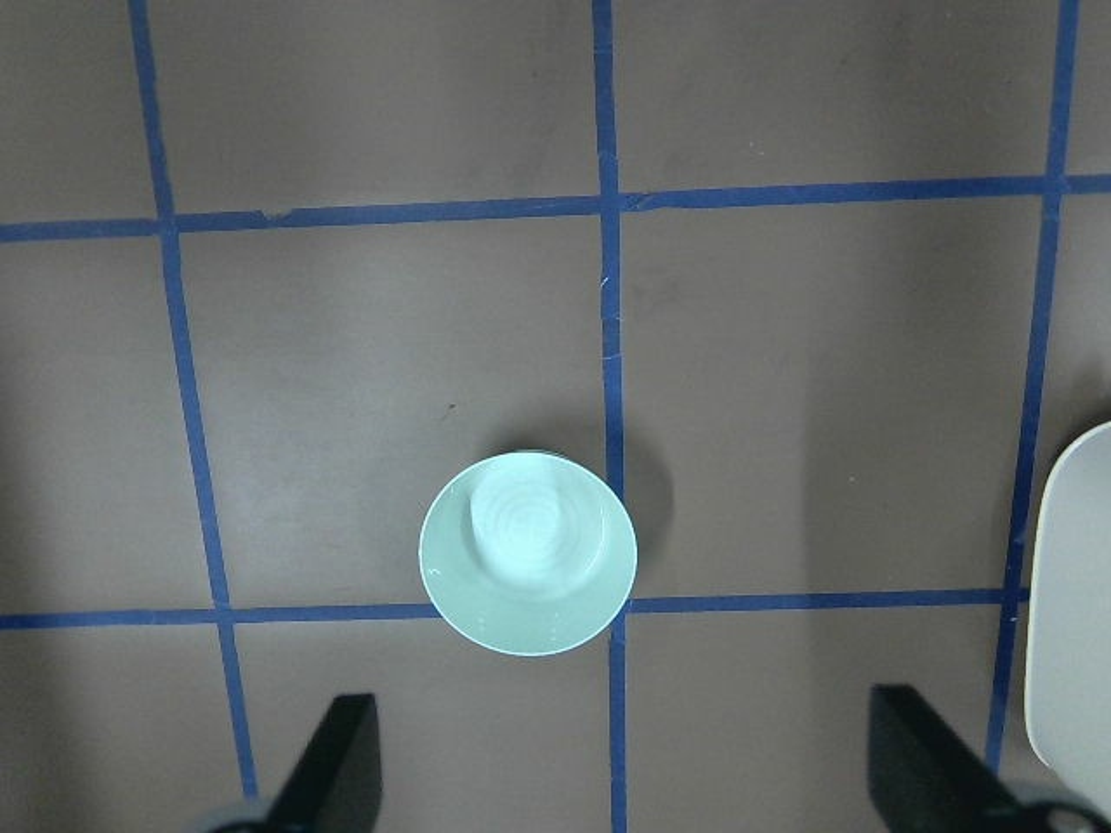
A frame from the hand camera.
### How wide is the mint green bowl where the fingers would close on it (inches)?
4.7

